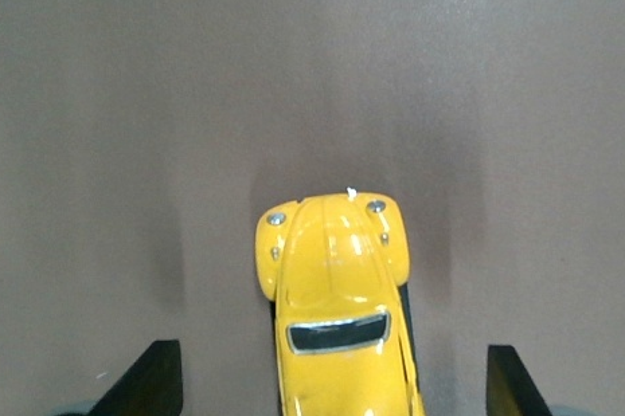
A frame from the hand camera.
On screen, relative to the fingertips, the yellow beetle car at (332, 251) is higher.
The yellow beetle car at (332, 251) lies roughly 4cm from the fingertips.
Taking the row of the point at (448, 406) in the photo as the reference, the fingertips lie above it.
